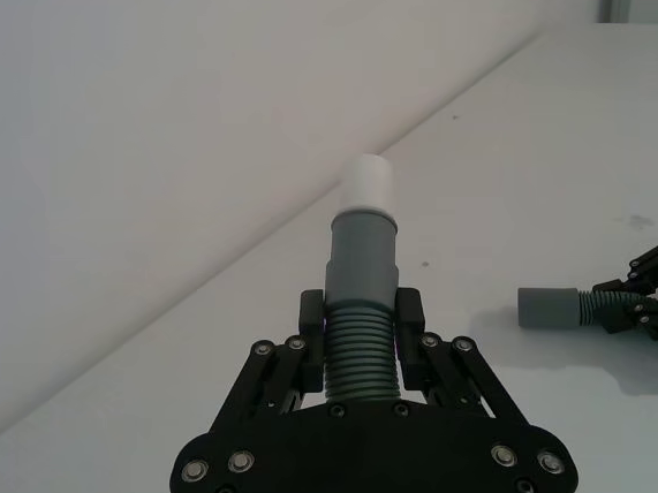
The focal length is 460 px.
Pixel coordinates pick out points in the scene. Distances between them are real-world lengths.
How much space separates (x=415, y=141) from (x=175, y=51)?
28.4 cm

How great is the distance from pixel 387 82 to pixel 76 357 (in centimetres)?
39.0

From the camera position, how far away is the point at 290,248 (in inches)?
15.61

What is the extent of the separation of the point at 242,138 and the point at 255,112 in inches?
0.94

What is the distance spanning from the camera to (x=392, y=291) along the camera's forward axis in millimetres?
160

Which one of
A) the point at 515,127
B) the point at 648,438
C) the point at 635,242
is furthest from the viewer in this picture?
the point at 515,127

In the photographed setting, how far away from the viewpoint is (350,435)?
9.9cm

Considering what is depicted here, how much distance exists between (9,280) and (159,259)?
98mm

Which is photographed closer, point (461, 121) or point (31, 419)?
point (31, 419)

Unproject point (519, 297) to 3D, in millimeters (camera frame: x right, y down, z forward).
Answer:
(126, 34, 296)

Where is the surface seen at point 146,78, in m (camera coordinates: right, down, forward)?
(-0.118, -0.108, 0.297)

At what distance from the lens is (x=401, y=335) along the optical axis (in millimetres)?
149

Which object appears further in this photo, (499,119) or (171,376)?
(499,119)

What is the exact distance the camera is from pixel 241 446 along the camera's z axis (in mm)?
98

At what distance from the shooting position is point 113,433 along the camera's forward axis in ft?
0.922

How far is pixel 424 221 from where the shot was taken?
0.396 meters

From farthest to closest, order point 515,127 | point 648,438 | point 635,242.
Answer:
point 515,127, point 635,242, point 648,438

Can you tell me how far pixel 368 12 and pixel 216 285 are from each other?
11.41 inches

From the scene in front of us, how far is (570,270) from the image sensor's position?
0.323m

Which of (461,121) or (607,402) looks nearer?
(607,402)

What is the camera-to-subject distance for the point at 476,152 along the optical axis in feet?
1.531

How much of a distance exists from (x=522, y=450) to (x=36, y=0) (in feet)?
0.971

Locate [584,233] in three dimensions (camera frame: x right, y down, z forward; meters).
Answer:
(0.200, -0.010, 0.347)
